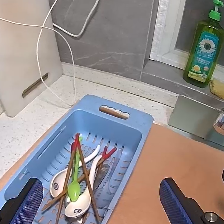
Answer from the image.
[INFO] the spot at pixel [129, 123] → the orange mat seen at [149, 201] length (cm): 16.8
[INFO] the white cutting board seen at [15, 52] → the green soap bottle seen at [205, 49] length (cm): 53.2
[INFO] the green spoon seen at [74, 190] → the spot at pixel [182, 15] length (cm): 59.5
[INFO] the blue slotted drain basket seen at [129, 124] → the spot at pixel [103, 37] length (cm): 30.6
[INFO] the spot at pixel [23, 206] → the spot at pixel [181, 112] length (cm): 47.4
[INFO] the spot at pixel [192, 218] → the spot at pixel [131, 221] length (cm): 25.9
